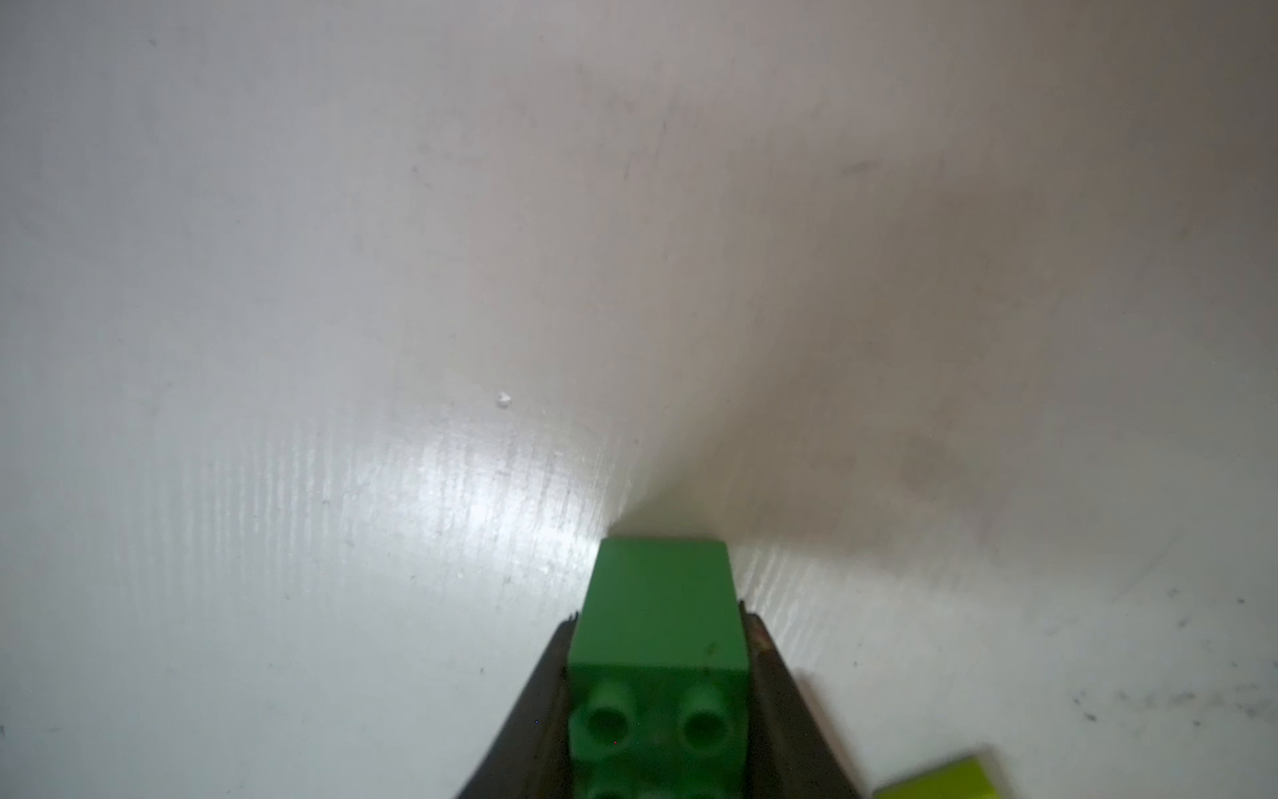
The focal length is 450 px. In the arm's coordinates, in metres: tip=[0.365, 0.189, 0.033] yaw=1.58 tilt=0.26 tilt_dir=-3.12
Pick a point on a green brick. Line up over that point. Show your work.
Green brick: at (659, 661)
Going straight down, the gripper lands at: (647, 649)
Offset right in the picture ≈ 0.002 m
Offset up in the picture ≈ 0.011 m (as if seen from straight overhead; perspective puts the point's pixel below the landing spot)
Picture right, in the arm's axes = (cos(yaw), sin(yaw)) = (cos(1.58), sin(1.58)) = (-0.009, 1.000)
Picture up, in the arm's axes = (-sin(yaw), cos(yaw)) = (-1.000, -0.009)
Move = offset right × picture right + offset up × picture up = 0.002 × (-0.009, 1.000) + 0.011 × (-1.000, -0.009) = (-0.011, 0.002) m
Goal = tip + move = (0.365, 0.189) + (-0.011, 0.002) = (0.354, 0.191) m
Length of the move = √((-0.011)² + 0.002²) = 0.011 m
Lined up to begin with (within 0.02 m)? 0.011 < 0.02, so yes
